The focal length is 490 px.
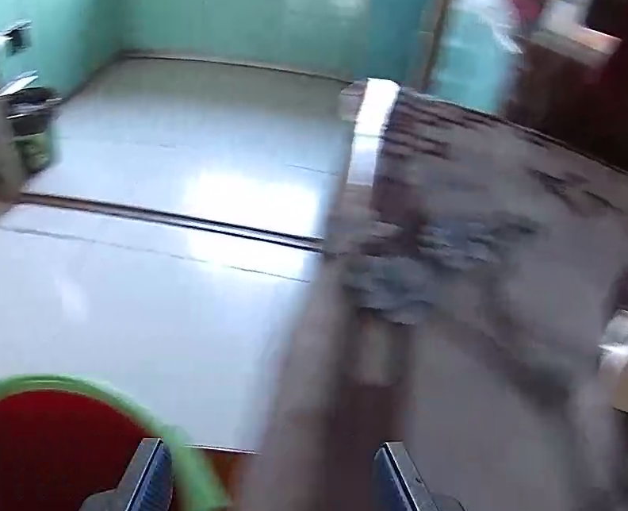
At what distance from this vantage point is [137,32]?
2457mm

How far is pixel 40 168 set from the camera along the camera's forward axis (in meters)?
1.633

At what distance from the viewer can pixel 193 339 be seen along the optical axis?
47.24 inches

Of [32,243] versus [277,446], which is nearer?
[277,446]

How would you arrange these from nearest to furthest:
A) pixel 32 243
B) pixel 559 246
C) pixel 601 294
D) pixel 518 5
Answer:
pixel 601 294 → pixel 559 246 → pixel 518 5 → pixel 32 243

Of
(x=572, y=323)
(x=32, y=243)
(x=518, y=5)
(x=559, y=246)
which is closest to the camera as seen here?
(x=572, y=323)

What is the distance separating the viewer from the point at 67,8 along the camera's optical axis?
6.022ft

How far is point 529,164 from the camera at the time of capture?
54.8 cm

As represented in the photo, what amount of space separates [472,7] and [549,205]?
0.723 m

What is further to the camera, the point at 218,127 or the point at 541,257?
the point at 218,127

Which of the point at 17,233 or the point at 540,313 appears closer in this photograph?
the point at 540,313

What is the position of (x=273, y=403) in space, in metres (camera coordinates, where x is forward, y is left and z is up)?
(0.286, 0.024, -0.089)

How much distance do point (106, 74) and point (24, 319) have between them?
1.701 m

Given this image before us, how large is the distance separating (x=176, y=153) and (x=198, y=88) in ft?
2.098

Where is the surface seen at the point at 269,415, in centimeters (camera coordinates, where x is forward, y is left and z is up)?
(28.1, 2.6, -9.5)

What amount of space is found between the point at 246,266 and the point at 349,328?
1.126 m

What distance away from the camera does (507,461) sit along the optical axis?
0.853 feet

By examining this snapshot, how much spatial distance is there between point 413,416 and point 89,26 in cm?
250.0

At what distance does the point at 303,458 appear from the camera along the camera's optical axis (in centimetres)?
24.6

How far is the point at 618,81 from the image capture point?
89.9 centimetres

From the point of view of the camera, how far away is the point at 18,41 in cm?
156.5

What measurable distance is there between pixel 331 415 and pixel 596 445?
0.190m

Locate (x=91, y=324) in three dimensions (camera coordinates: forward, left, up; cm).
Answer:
(117.8, 58.1, -17.2)
